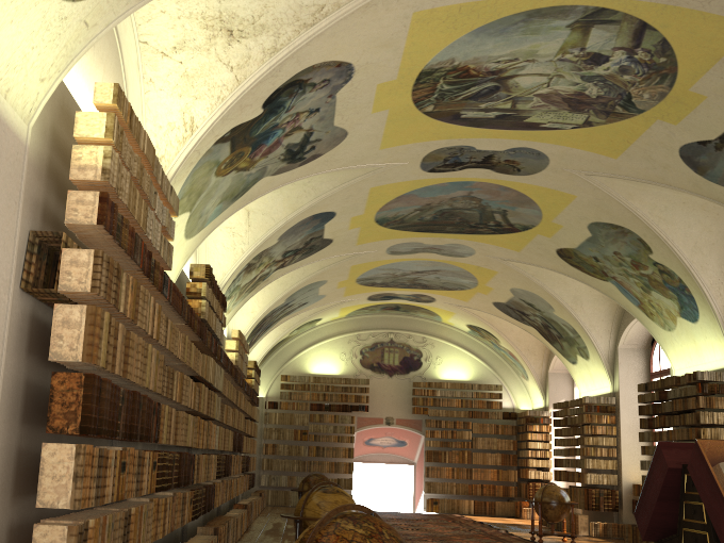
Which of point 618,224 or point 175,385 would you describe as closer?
point 175,385

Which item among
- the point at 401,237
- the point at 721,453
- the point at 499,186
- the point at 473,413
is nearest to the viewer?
the point at 721,453

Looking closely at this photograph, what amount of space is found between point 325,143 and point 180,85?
4367 mm

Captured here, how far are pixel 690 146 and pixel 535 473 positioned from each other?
830 inches

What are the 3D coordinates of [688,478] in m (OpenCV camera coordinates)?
(2.30, 1.46, 6.91)

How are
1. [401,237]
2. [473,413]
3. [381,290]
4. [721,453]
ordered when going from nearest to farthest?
[721,453] < [401,237] < [381,290] < [473,413]

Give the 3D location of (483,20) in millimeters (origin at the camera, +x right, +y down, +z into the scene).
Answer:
(1589, -3281, 12389)

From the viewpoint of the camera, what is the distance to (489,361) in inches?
1476

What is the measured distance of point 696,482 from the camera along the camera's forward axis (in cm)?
651

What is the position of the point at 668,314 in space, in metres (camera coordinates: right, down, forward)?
(6.99, 0.98, 22.22)

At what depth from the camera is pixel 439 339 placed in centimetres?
3747

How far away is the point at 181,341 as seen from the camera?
1265 cm

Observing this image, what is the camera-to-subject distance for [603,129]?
1610 centimetres

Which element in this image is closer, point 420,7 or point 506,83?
point 420,7

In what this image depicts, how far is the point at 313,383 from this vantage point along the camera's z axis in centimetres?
3688

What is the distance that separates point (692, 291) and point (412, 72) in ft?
32.0

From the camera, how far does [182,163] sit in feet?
38.9

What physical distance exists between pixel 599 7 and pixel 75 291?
26.0 feet

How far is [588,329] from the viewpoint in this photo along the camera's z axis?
27.6 m

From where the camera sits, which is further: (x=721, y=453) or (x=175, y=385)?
(x=175, y=385)

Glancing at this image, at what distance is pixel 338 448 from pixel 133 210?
2777 cm

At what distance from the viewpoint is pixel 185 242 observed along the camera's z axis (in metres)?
14.5

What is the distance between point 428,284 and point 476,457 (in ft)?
27.2
